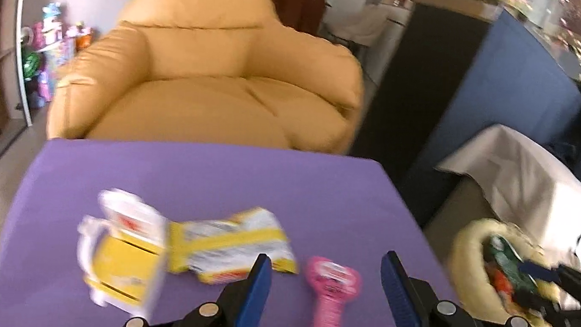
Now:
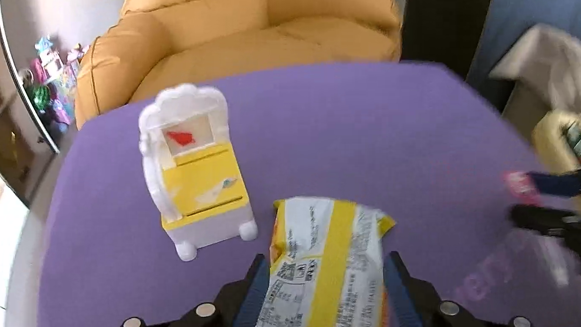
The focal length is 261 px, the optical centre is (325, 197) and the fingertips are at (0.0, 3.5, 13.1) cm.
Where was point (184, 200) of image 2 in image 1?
[104, 271]
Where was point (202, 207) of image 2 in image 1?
[113, 286]
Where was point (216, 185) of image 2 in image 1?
[128, 277]
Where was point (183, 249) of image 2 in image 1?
[98, 298]
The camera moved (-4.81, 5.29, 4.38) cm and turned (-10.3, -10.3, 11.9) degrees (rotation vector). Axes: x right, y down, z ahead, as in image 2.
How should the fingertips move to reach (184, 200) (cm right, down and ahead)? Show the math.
In image 1: (104, 271)
Lens distortion: too large to triangulate
Estimated depth ≈ 13.7 cm
Right of the camera ≈ -8.2 cm
Down from the camera ≈ 0.2 cm
From the fingertips = (right, down, depth) − fingertips = (-8.2, 0.2, 13.7) − (0.0, 3.5, 13.1) = (-8.2, -3.3, 0.6) cm
If I closed now, would that point be between the fingertips? no
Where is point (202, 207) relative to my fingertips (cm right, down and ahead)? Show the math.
In image 1: (113, 286)
Lens distortion: too large to triangulate
Estimated depth ≈ 13.6 cm
Right of the camera ≈ -6.9 cm
Down from the camera ≈ 0.6 cm
From the fingertips = (right, down, depth) − fingertips = (-6.9, 0.6, 13.6) − (0.0, 3.5, 13.1) = (-6.9, -2.9, 0.5) cm
If I closed now, would that point be between the fingertips? no
